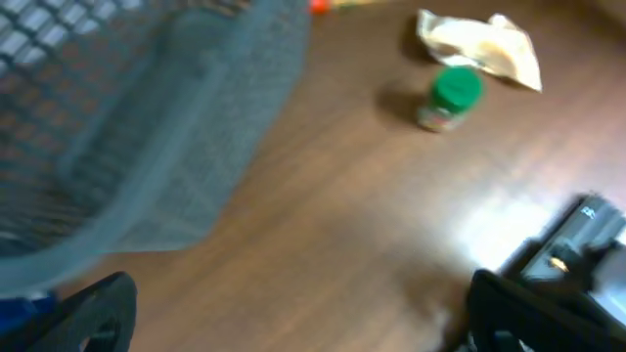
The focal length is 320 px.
Input: tool tip to the container at (455, 93), distance please
Output: 0.413 m
